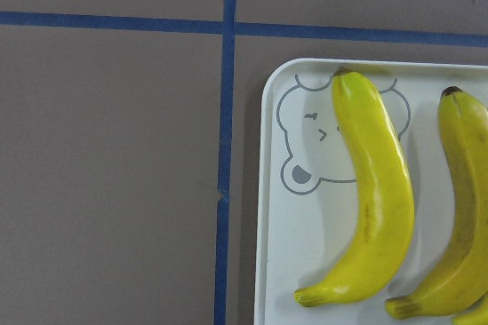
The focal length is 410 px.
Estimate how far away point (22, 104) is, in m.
0.326
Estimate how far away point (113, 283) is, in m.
0.342
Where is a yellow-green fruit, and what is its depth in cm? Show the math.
Location: (374, 256)
Edges: (346, 302), (382, 102)
Size in pixels = sqrt((382 - 346)^2 + (302 - 102)^2) = 203 px
True size ≈ 16.0 cm
Depth = focal length * true size / size in pixels = 410 * 16.0 / 203 = 32.3 cm
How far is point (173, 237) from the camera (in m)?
0.342
